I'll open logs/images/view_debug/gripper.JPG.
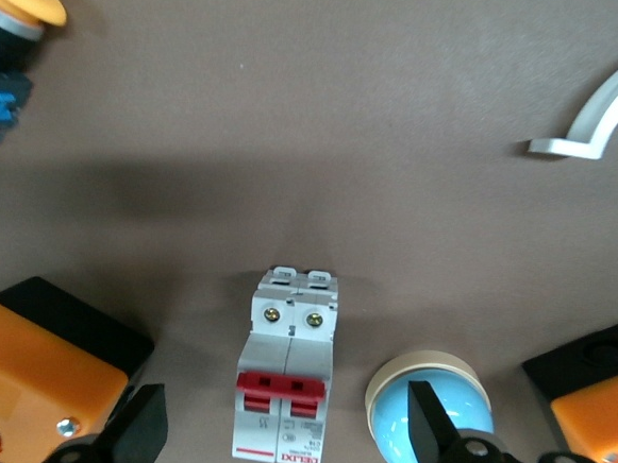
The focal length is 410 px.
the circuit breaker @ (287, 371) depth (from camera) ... 15 cm
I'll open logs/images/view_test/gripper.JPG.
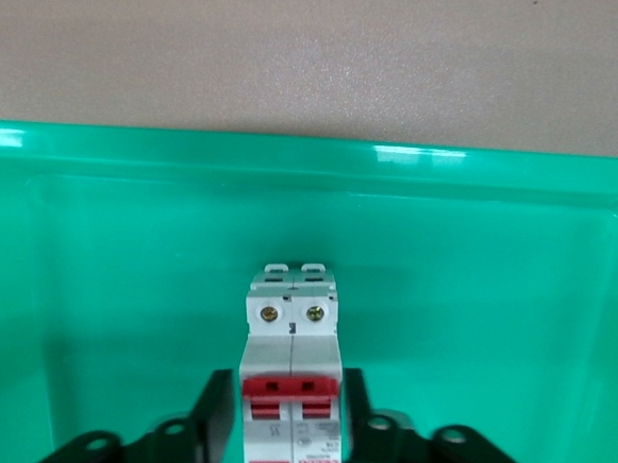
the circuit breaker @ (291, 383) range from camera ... 14 cm
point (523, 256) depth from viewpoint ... 20 cm
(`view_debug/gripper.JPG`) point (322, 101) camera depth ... 19 cm
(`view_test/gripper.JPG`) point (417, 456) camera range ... 11 cm
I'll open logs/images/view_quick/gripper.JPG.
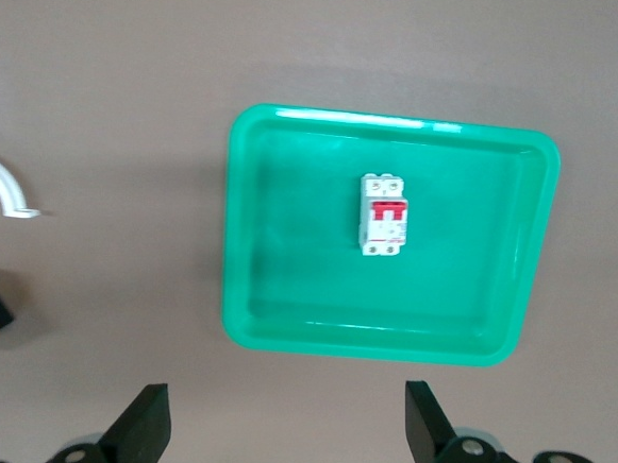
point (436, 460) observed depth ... 10 cm
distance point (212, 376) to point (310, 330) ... 14 cm
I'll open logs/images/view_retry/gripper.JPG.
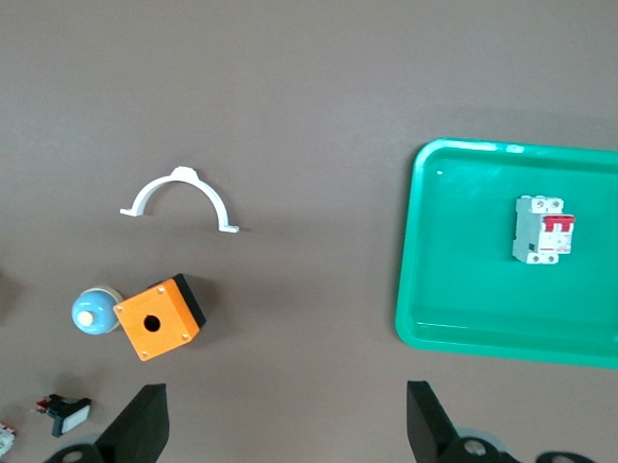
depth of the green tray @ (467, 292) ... 53 cm
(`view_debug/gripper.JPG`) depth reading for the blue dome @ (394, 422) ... 19 cm
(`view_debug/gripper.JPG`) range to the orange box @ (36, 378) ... 17 cm
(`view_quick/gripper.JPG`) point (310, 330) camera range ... 47 cm
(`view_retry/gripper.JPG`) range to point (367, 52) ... 50 cm
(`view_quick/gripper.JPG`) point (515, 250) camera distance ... 45 cm
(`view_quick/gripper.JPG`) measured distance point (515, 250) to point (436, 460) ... 40 cm
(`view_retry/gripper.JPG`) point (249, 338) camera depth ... 56 cm
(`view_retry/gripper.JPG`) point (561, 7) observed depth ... 48 cm
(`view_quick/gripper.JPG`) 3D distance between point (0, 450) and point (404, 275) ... 56 cm
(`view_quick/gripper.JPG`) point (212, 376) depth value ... 50 cm
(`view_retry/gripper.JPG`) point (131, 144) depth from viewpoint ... 53 cm
